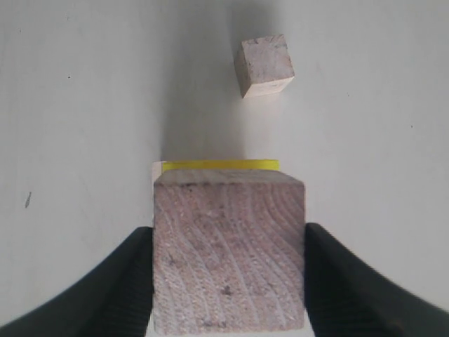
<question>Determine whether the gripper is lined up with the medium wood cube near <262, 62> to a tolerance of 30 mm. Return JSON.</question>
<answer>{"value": false}</answer>
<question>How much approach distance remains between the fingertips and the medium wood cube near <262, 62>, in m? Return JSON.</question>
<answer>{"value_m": 0.200}</answer>
